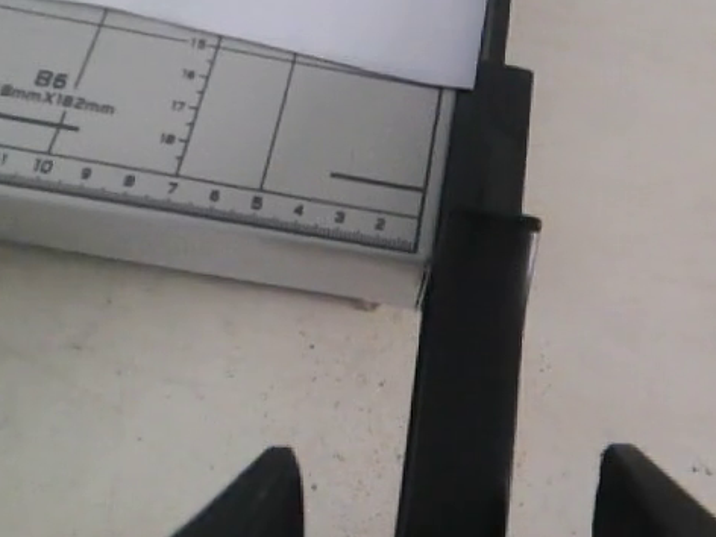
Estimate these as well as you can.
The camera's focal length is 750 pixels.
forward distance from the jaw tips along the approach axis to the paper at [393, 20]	4.9 inches
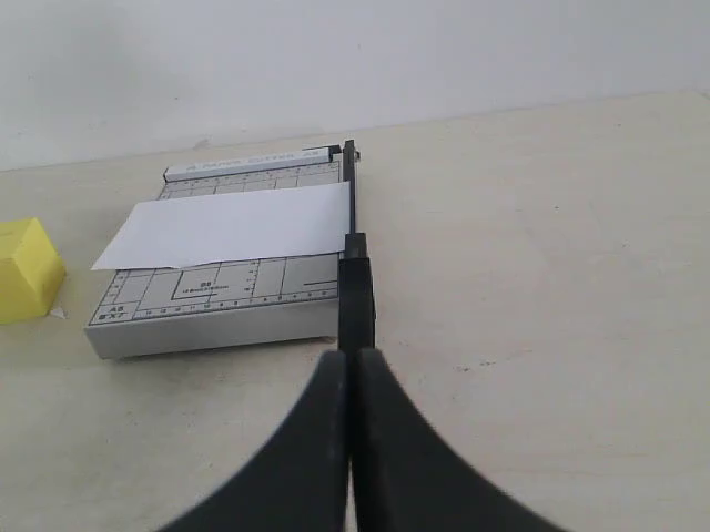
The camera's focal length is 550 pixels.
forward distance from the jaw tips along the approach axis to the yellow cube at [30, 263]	12.4 inches
